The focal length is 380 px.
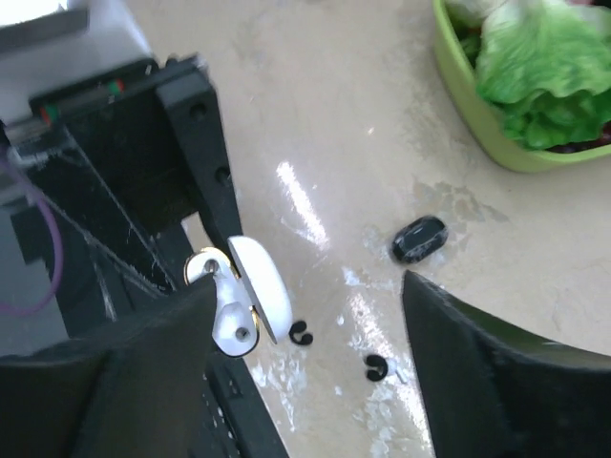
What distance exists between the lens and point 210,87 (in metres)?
0.149

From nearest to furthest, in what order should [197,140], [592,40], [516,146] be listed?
[197,140] → [592,40] → [516,146]

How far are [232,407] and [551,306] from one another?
1.166 feet

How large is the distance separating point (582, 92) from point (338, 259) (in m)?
0.269

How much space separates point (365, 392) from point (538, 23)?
1.254 ft

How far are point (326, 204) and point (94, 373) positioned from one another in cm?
38.2

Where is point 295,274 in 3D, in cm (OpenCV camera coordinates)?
(-1.9, 4.3, 41.4)

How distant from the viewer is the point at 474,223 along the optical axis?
1.422 feet

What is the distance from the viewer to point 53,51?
0.378 ft

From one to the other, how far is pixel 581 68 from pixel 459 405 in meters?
0.336

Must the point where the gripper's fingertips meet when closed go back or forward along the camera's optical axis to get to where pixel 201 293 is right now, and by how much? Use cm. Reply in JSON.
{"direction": "back", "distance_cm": 2.6}

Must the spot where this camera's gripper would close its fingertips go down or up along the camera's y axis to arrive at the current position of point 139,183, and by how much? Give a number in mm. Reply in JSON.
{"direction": "up", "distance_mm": 42}

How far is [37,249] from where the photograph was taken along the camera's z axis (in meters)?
0.410

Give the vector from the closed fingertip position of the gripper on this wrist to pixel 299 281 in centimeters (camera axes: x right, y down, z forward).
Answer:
(-1.4, 3.4, 26.2)

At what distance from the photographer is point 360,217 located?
43.4 cm

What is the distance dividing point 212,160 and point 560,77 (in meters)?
0.298

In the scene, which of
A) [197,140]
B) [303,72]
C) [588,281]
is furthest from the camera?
[303,72]

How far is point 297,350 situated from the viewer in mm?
390

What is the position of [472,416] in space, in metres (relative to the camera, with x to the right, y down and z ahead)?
(0.036, 0.041, 0.083)

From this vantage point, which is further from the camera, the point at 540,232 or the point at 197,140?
the point at 540,232

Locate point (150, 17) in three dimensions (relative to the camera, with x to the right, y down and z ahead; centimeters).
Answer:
(-22.7, -30.2, 51.7)

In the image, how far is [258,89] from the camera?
0.484 meters

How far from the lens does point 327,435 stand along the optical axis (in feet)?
1.204

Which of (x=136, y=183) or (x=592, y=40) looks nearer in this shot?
(x=136, y=183)

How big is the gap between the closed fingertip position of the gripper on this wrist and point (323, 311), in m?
0.261

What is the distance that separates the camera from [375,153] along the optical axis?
459 millimetres
